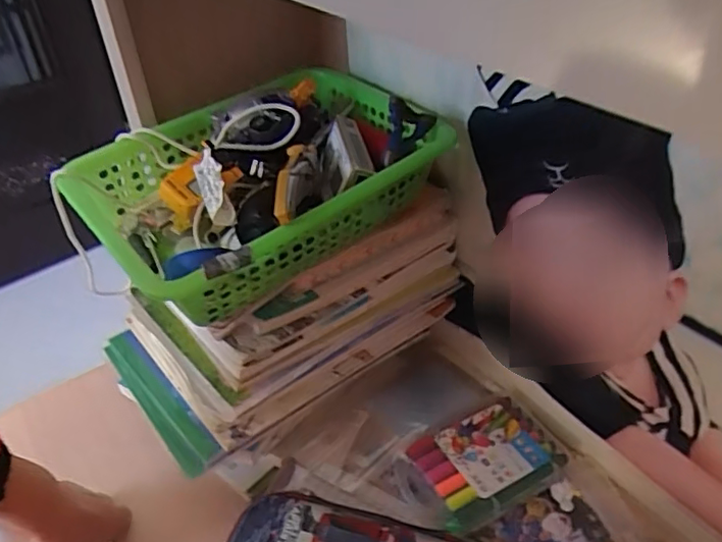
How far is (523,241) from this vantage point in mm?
520

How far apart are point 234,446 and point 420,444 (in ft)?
0.60

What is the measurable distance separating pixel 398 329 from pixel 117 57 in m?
0.37

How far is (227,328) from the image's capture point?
1.642 feet

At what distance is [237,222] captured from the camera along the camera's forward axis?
465mm

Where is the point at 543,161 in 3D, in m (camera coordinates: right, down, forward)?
(0.148, -0.089, 0.495)

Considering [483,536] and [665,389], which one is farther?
[483,536]

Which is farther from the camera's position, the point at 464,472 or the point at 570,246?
the point at 464,472

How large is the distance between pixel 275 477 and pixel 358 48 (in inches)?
17.43

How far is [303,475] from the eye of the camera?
23.17 inches

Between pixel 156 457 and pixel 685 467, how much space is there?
1.720ft

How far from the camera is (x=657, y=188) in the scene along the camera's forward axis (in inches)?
16.80

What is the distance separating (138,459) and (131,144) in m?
0.34

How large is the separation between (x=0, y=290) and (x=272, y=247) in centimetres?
190.9

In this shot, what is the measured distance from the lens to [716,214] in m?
0.40

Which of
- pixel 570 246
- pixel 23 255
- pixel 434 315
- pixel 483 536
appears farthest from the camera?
pixel 23 255

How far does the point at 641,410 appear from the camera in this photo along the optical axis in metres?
0.52

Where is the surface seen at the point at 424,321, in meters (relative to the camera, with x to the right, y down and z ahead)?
(0.066, 0.052, 0.631)

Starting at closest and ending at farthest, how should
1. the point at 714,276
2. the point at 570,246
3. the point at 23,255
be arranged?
1. the point at 714,276
2. the point at 570,246
3. the point at 23,255

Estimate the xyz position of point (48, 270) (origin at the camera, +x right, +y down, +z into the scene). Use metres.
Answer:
(-1.020, -0.002, 1.986)

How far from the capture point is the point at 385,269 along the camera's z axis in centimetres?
56.5

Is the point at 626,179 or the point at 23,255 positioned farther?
the point at 23,255

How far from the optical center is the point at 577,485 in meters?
0.58
